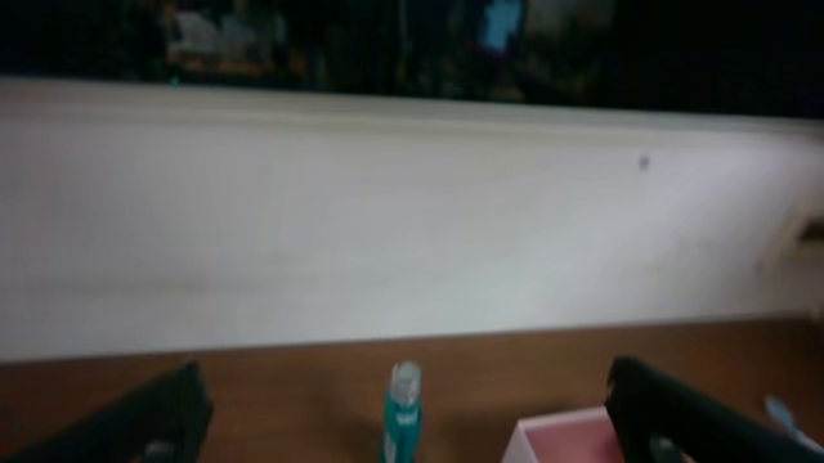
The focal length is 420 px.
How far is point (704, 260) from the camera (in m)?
0.754
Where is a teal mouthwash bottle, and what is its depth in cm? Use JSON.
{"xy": [402, 410], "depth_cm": 43.5}
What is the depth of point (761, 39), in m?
0.591
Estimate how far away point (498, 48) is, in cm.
52.9
